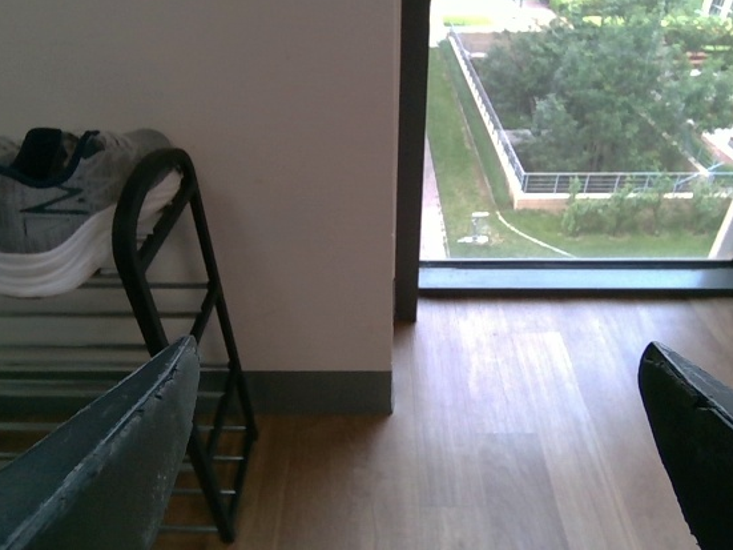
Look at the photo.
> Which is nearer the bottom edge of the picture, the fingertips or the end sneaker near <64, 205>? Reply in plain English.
The fingertips are closer to the bottom edge than the end sneaker near <64, 205>.
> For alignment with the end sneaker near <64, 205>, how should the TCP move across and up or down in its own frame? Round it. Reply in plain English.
The alignment correction needed for the end sneaker near <64, 205> in the end effector's frame is 0.27 metres left and 0.13 metres down.
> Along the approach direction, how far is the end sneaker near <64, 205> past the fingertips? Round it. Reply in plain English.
Along the gripper's pointing direction, the end sneaker near <64, 205> lies ahead of the fingertips by 0.31 metres.
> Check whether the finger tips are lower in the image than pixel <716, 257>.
Yes.
